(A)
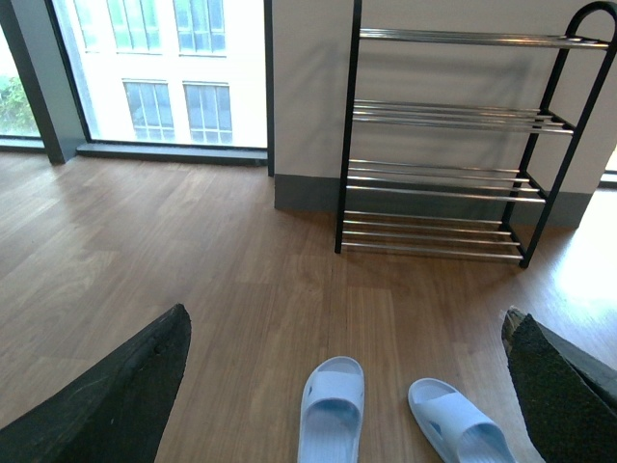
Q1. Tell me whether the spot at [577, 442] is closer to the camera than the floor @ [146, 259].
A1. Yes

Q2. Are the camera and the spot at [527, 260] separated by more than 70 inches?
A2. No

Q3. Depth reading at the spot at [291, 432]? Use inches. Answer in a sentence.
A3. That's 23.7 inches.

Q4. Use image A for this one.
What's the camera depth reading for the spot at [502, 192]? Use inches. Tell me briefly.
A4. Somewhere near 41.5 inches.

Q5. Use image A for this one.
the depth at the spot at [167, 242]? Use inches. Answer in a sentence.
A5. The depth is 40.5 inches.

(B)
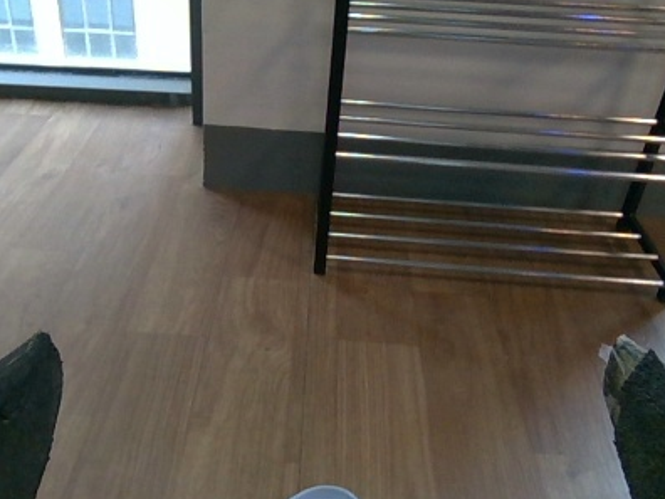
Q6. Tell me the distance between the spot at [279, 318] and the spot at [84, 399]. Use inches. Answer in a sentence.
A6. I get 10.1 inches.

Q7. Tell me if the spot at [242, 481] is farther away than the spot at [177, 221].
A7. No

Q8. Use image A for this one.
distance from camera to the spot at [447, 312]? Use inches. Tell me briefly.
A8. Roughly 32.2 inches.

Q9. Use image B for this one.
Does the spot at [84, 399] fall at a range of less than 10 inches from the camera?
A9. No

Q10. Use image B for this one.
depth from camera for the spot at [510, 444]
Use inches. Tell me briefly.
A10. 29.0 inches, roughly.

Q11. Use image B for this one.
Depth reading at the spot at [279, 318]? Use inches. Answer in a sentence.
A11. I'd say 33.9 inches.

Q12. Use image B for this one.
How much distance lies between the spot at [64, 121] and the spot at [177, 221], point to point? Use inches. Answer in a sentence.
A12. It comes to 17.6 inches.

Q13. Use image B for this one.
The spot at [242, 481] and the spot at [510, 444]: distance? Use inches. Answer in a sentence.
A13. It comes to 11.2 inches.

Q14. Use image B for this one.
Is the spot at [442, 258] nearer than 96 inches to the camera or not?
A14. Yes

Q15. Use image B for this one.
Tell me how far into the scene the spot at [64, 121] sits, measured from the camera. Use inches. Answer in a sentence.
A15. The spot at [64, 121] sits about 50.6 inches away.

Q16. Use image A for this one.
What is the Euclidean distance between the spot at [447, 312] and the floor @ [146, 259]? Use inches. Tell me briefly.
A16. Looks like 28.7 inches.

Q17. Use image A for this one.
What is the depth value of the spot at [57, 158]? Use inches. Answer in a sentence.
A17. The spot at [57, 158] sits about 60.1 inches away.

